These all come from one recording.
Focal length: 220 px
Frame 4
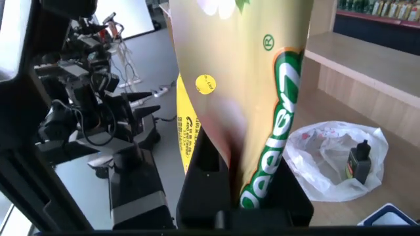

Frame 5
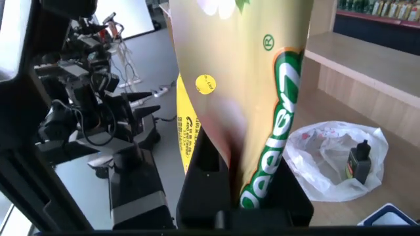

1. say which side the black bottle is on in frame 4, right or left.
Right
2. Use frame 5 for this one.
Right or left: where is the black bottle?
Right
